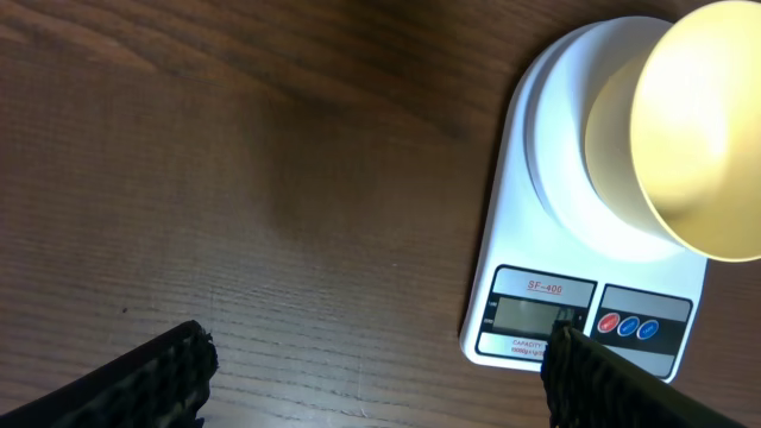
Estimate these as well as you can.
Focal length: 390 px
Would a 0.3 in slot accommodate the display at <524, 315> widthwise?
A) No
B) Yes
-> A) No
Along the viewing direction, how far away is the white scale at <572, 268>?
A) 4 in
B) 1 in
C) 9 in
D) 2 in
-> C) 9 in
